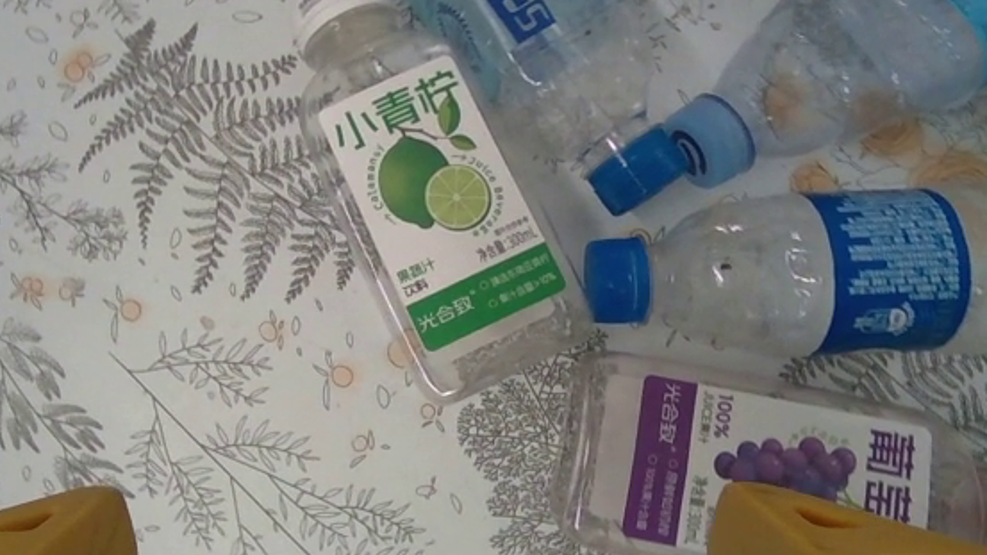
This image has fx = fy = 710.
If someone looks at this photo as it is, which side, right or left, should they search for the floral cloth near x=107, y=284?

Left

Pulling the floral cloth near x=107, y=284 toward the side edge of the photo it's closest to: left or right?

Left

